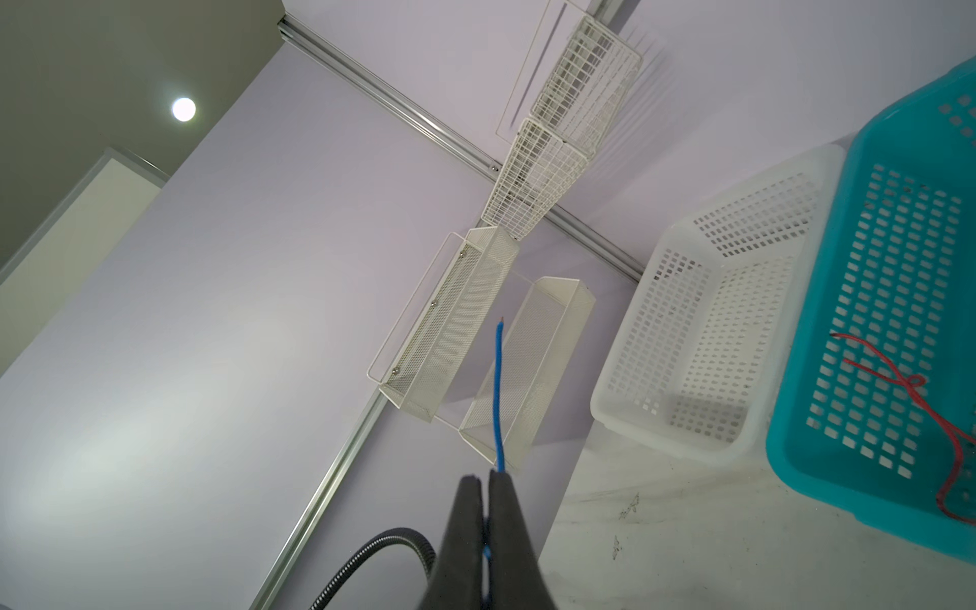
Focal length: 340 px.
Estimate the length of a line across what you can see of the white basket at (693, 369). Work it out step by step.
Physical size ≈ 35.4 cm
Edges: (667, 452), (751, 179)
Size in pixels = sqrt((751 - 667)^2 + (452 - 179)^2) = 286 px
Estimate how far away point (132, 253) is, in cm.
61.4
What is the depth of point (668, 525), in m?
0.428
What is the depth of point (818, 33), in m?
0.324
